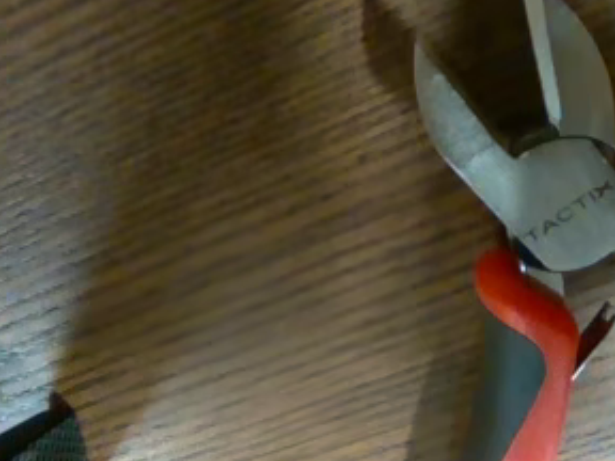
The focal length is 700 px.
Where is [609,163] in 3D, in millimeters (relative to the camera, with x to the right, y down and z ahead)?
(30, -7, 66)

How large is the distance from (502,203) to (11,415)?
0.244 feet

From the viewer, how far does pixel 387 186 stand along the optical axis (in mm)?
79

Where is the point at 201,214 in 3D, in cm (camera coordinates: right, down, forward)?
(-1.2, -0.2, 8.4)

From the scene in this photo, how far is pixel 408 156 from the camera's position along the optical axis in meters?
0.077

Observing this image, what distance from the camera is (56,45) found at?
0.249 feet

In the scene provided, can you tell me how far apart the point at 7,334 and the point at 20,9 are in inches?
1.68

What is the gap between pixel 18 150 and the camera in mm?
82

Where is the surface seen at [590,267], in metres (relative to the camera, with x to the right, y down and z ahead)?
(0.030, 0.004, 0.071)

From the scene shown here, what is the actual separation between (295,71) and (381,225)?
0.068 feet

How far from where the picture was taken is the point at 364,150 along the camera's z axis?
78 millimetres

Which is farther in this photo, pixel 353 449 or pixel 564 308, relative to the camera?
pixel 353 449

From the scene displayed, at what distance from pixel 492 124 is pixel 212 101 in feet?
0.101

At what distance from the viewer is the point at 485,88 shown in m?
0.072

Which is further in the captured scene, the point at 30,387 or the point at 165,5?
the point at 30,387

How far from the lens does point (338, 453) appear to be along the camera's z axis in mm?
101

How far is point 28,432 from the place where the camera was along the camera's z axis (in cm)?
9.1

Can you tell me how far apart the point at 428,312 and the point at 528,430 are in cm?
1.8

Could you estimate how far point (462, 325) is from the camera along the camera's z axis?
0.288 feet

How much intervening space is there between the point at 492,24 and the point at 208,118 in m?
0.032

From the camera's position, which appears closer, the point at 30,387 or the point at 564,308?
the point at 564,308
